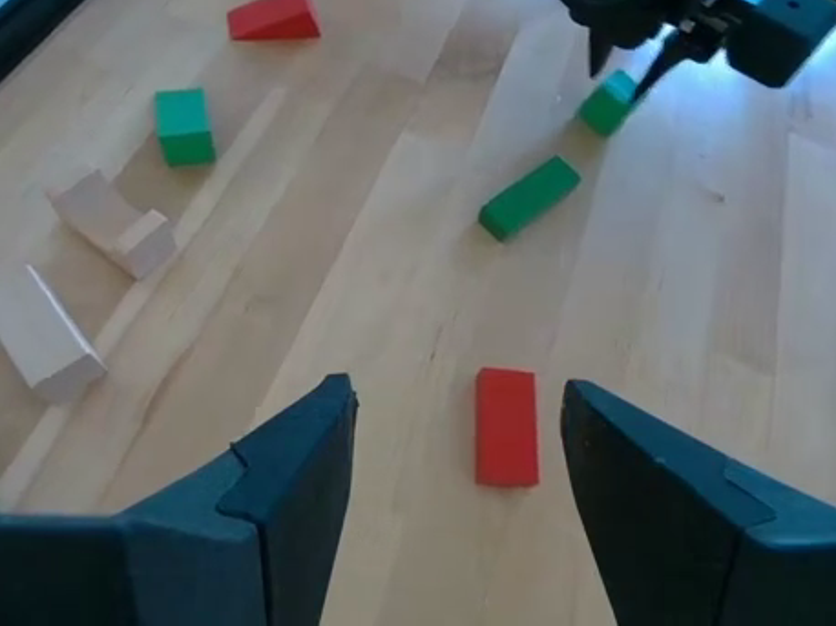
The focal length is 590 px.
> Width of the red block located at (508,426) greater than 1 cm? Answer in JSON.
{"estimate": true}
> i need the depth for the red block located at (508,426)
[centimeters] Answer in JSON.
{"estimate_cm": 31.9}
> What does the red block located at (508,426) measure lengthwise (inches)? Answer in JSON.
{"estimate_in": 2.5}
